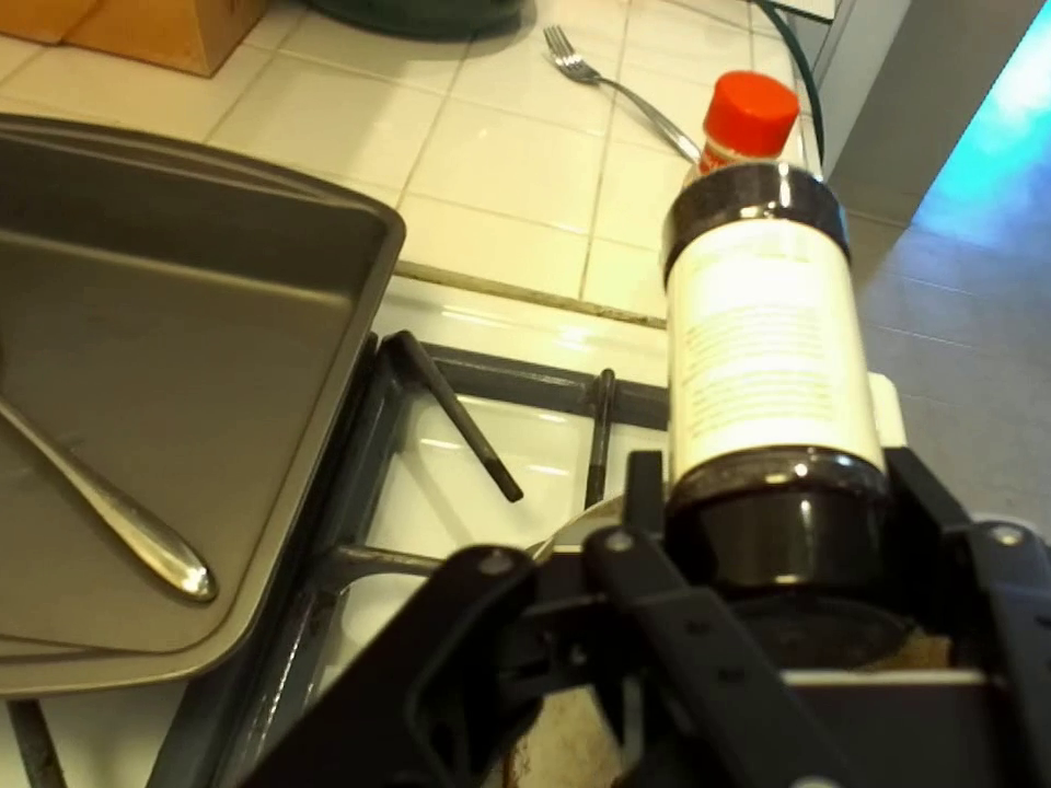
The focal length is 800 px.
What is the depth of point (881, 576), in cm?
13.4
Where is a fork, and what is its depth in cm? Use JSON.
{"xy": [580, 72], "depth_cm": 59.8}
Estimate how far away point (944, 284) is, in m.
2.158
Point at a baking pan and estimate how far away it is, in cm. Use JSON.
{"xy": [171, 269], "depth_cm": 37.0}
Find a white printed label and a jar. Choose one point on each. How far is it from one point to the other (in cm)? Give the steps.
White printed label: at (770, 381), depth ≈ 15.3 cm
Jar: at (780, 485), depth ≈ 13.8 cm
Gap in the image plane ≈ 1.8 cm
Depth gap = 15.3 − 13.8 = 1.5 cm
Straight-line distance = √(gap in the image plane² + depth gap²) = √(1.8² + 1.5²) = 2.3 cm
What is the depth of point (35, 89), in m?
0.457
